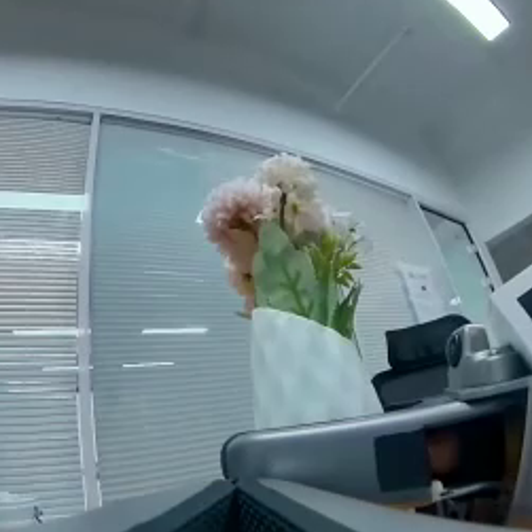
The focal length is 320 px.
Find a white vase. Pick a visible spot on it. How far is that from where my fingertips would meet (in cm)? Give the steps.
Where the fingertips would meet: at (247, 462), depth: about 11.0 cm
White vase: at (308, 369), depth: about 14.7 cm
Ahead = object depth - fingertip depth = 14.7 - 11.0 = 3.7 cm
Right of the fingertips: about 3.1 cm
Down from the fingertips: about -2.8 cm
Total distance = sqrt(ahead^2 + right^2 + down^2) = sqrt(3.7^2 + 3.1^2 + (-2.8)^2) = 5.6 cm
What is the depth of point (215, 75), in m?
1.741
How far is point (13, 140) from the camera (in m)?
1.054
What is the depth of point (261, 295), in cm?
17.4
